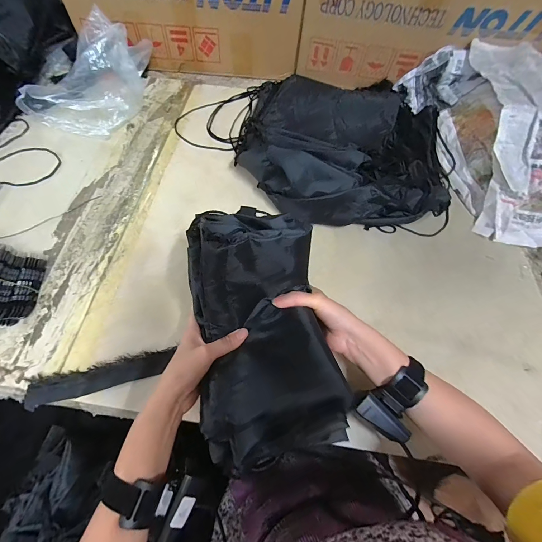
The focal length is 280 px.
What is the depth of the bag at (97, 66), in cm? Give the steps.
Edge pixels: (122, 24), (36, 120)
Physical size ≈ 30.7 cm
Size in pixels = sqrt((122 - 36)^2 + (120 - 24)^2) = 129 px
Distance = focal length * physical size / size in pixels = 280 * 30.7 / 129 = 66.6 cm
